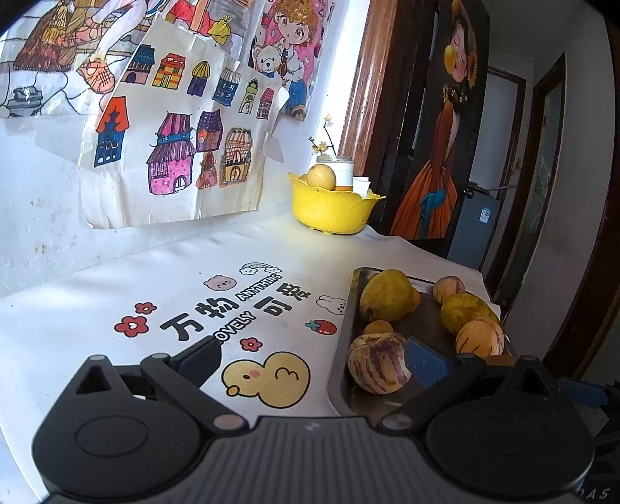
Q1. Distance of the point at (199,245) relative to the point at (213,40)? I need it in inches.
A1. about 12.3 in

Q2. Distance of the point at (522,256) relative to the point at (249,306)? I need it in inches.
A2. about 96.4 in

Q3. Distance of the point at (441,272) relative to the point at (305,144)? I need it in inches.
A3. about 17.0 in

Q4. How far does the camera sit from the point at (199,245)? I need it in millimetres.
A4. about 405 mm

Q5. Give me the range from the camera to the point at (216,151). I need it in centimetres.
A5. about 40.2 cm

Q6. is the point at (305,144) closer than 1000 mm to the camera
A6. yes

